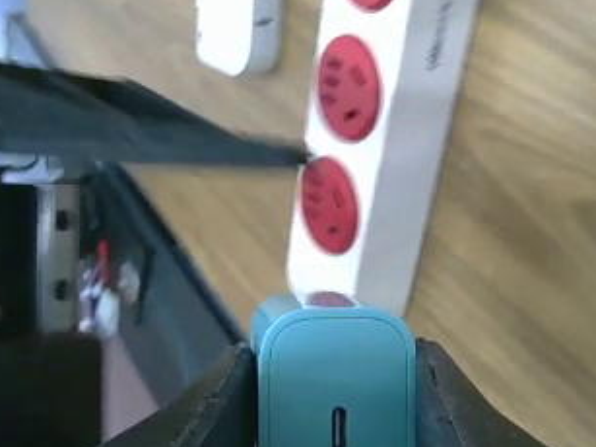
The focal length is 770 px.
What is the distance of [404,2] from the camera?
235mm

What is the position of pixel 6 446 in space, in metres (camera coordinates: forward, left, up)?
(0.205, 0.076, -0.059)

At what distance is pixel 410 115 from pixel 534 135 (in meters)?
0.042

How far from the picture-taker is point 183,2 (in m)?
0.441

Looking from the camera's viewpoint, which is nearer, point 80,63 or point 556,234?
point 556,234

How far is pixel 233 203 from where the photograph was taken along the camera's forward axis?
0.424 m

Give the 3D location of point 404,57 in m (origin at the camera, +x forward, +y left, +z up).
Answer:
(0.242, -0.034, 0.052)

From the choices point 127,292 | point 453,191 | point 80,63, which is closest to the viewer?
point 453,191

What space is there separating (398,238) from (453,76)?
6.1 centimetres

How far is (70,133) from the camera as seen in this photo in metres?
0.168

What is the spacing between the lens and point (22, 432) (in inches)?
8.18

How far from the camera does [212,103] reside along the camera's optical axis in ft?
1.403

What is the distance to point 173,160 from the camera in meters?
0.170

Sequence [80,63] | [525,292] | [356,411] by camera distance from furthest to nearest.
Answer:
[80,63] > [525,292] > [356,411]

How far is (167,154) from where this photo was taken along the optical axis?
17.0cm

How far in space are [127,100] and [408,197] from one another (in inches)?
4.20

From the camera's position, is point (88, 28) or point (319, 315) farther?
point (88, 28)

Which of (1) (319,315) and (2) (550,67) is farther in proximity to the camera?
(2) (550,67)

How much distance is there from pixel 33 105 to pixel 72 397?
0.288ft

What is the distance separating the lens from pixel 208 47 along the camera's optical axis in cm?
38.2

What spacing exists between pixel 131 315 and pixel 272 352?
18.69 inches

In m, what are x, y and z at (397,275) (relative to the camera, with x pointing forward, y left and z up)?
(0.287, -0.038, -0.019)

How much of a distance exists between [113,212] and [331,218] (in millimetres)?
334
